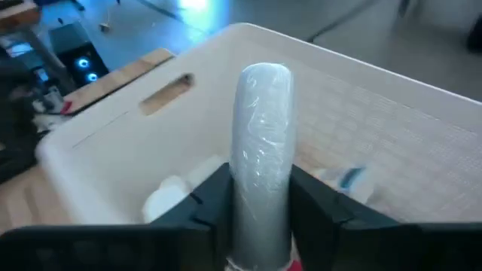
The Euclidean distance from the gripper fingertips to the white tube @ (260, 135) is 0.027 m.
